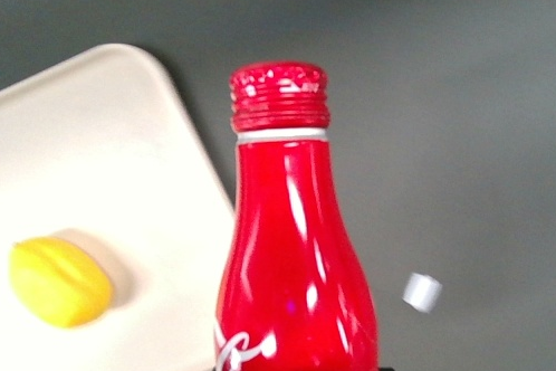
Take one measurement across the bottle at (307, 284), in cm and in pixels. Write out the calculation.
True span ≈ 4.2 cm
Edges: (221, 284), (367, 284)
Span in pixels = 367 − 221 = 146 px
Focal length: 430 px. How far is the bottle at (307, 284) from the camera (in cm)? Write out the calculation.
Distance from the camera = focal length × true span / span in pixels = 430 × 4.2 / 146 = 12.4 cm
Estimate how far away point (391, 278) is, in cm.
36.7
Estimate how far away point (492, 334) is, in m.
0.39
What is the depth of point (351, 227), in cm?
35.2
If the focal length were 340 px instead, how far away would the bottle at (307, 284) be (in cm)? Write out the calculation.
Distance from the camera = focal length × true span / span in pixels = 340 × 4.2 / 146 = 9.8 cm
